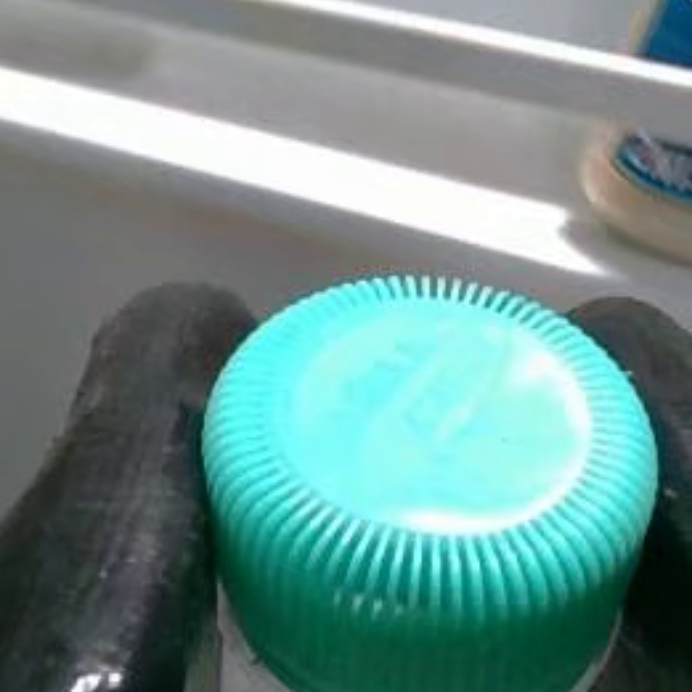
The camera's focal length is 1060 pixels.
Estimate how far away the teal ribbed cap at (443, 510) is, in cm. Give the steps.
Actual size: about 2.9 cm
Opposite edges: (205, 438), (633, 569)
Apparent size = sqrt((633 - 205)^2 + (569 - 438)^2) = 448 px
Distance = focal length * actual size / apparent size = 1060 * 2.9 / 448 = 6.9 cm
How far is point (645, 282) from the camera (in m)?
0.241
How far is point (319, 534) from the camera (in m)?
0.064
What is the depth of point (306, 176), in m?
0.272
